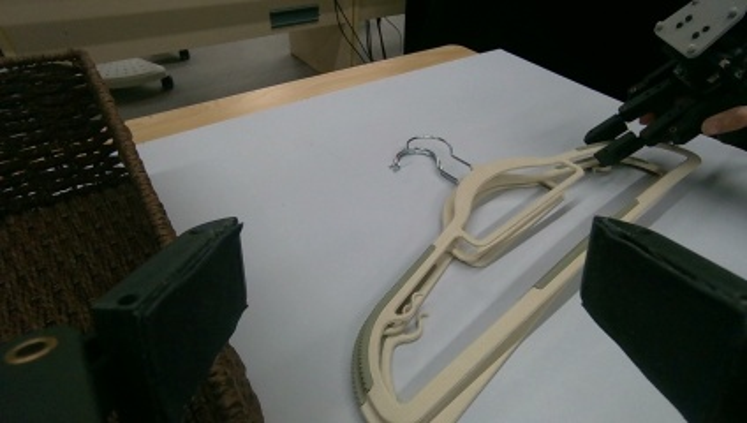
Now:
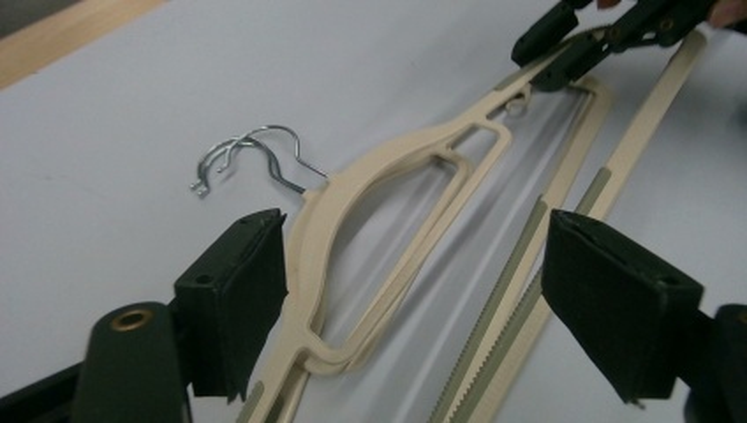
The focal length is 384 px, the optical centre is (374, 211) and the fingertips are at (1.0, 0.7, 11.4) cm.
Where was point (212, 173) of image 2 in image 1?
[402, 162]
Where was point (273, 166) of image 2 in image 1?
[437, 163]
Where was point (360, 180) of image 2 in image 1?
[495, 174]
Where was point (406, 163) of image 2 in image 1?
[522, 177]
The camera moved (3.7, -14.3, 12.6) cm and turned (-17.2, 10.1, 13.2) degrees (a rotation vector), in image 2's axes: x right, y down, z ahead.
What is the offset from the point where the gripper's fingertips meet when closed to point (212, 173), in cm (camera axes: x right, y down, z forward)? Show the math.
Same point in image 1: (402, 162)
Lens distortion: small
Without the rotation = (402, 162) rotated by (17.2, -10.1, -13.2) degrees = (306, 39)
Shift in y = 39 - 173 = -134 px
Pixels from centre = 39 - 211 = -172 px
Depth = (focal length * move down - pixels from centre * move ahead) / shift = (384 * (-14.3) - (-172) * 12.6) / (-134) = (-5491.2 - (-2167.2)) / (-134) = -3324 / (-134) = 24.8 cm
Right of the camera = (x - centre x) * depth / focal length = (212 - 374) * 24.8 / 384 = -10.5 cm
Down from the camera = (y - centre y) * depth / focal length = (173 - 211) * 24.8 / 384 = -2.5 cm
Offset = (right, down, depth) - fingertips = (-10.5, -2.5, 24.8) - (1.0, 0.7, 11.4) = (-11.5, -3.2, 13.4) cm
Between the fingers? no
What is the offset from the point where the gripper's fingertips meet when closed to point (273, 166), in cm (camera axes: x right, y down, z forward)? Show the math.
Same point in image 1: (437, 163)
Lens distortion: small
Without the rotation = (437, 163) rotated by (17.2, -10.1, -13.2) degrees = (344, 33)
Shift in y = 33 - 166 = -133 px
Pixels from centre = 33 - 211 = -178 px
Depth = (focal length * move down - pixels from centre * move ahead) / shift = (384 * (-14.3) - (-178) * 12.6) / (-133) = (-5491.2 - (-2242.8)) / (-133) = -3248.4 / (-133) = 24.4 cm
Right of the camera = (x - centre x) * depth / focal length = (273 - 374) * 24.4 / 384 = -6.4 cm
Down from the camera = (y - centre y) * depth / focal length = (166 - 211) * 24.4 / 384 = -2.9 cm
Offset = (right, down, depth) - fingertips = (-6.4, -2.9, 24.4) - (1.0, 0.7, 11.4) = (-7.4, -3.6, 13.0) cm
Between the fingers? no
